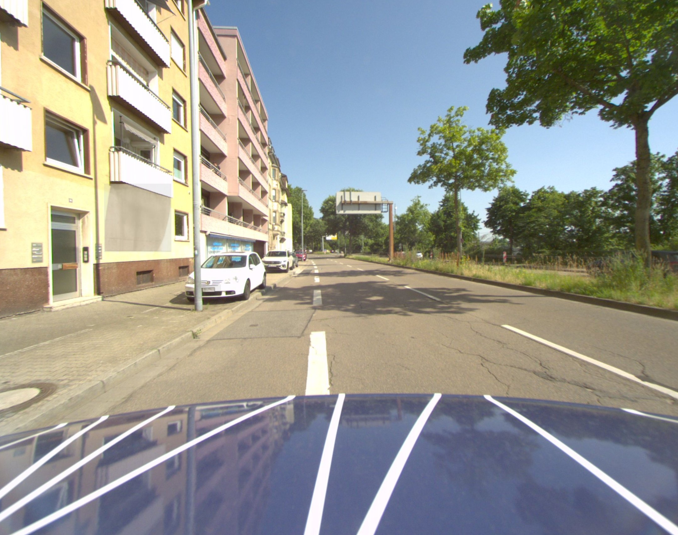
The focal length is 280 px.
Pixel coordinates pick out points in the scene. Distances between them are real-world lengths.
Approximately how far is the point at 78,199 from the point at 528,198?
3544 cm

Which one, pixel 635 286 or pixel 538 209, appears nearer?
pixel 635 286

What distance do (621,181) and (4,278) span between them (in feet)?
108

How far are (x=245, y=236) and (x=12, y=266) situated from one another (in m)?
18.8

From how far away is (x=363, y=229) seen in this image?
53.0 m

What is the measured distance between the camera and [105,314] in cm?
752

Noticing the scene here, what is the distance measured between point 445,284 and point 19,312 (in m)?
14.1

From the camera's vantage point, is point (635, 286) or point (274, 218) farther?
point (274, 218)

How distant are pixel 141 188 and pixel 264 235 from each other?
23.7 m

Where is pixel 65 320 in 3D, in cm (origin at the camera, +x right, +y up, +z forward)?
(-645, -124, 685)

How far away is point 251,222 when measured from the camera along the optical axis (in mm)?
28703

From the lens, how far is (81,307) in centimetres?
796

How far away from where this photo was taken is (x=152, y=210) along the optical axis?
11375 mm

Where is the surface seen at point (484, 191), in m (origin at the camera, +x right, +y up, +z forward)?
(8.62, 4.52, 16.51)

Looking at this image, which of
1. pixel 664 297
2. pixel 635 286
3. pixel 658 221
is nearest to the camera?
pixel 664 297

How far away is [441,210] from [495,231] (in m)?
11.3

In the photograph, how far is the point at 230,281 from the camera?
8.20 meters

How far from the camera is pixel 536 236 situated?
28.1 meters

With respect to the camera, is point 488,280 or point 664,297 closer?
point 664,297

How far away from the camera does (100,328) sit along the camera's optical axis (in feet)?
20.4

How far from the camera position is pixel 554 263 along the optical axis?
2346 cm

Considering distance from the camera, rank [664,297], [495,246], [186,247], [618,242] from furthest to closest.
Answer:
[495,246], [618,242], [186,247], [664,297]

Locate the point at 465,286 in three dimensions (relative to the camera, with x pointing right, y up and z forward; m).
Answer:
(5.55, -0.83, 12.40)
